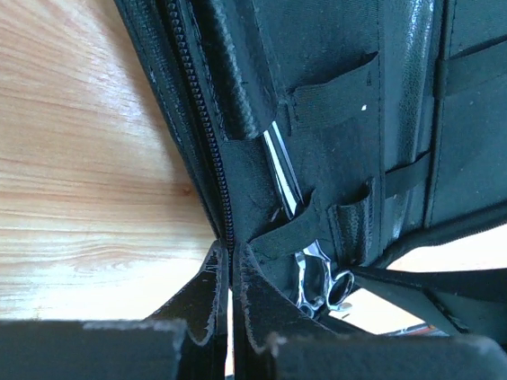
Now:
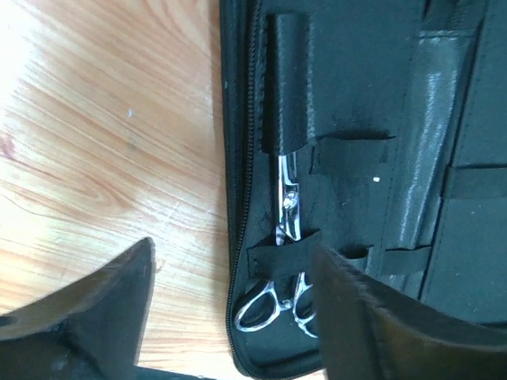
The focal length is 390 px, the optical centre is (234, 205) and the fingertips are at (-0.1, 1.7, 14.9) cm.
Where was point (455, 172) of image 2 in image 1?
[448, 64]
